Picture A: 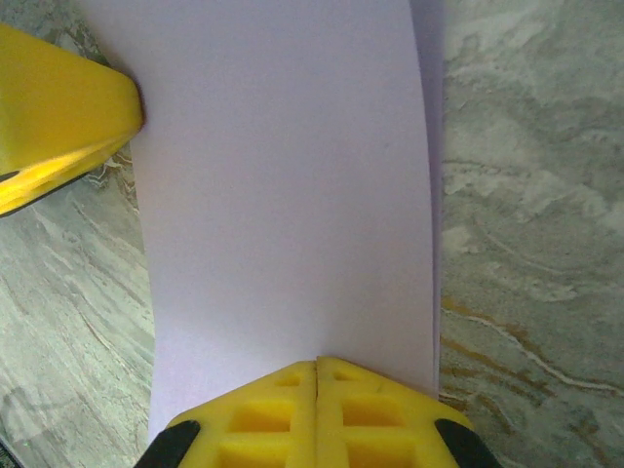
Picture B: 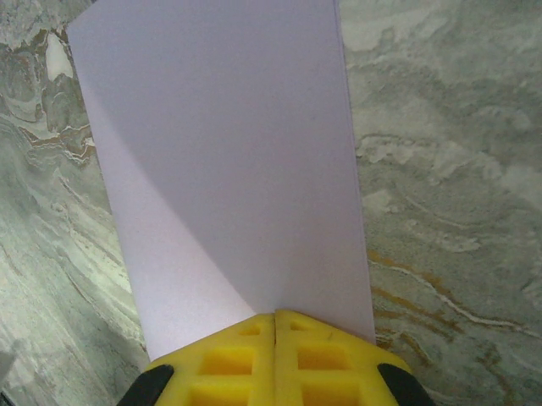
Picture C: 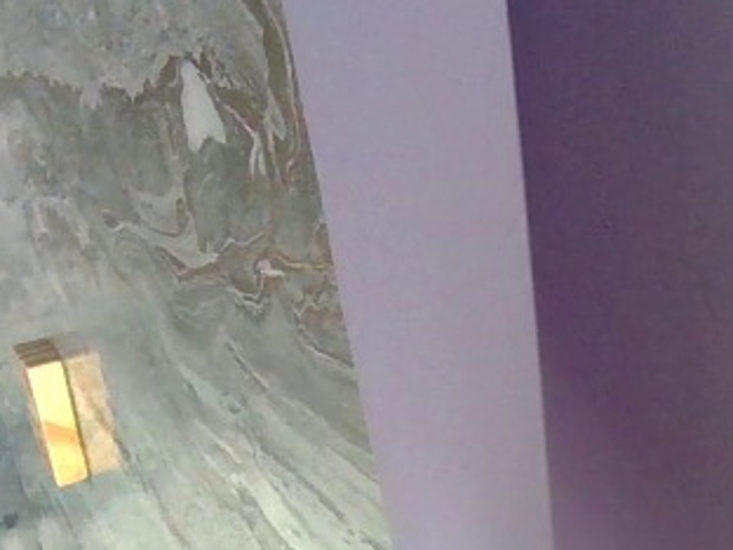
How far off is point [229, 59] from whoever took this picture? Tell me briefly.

Depth: 0.179 metres.

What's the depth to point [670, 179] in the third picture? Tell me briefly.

0.084 metres or so.

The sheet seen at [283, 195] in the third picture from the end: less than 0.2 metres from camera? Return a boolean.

true

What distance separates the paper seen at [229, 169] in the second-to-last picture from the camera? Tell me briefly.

0.093 metres or so.

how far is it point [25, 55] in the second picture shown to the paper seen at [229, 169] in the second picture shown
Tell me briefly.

Straight line: 0.128 metres.

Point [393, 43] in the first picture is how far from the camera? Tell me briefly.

Point [393, 43] in the first picture sits about 0.067 metres away.

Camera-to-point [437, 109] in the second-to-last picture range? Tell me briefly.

Approximately 0.060 metres.

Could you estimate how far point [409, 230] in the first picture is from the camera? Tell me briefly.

The camera is 0.073 metres from point [409, 230] in the first picture.

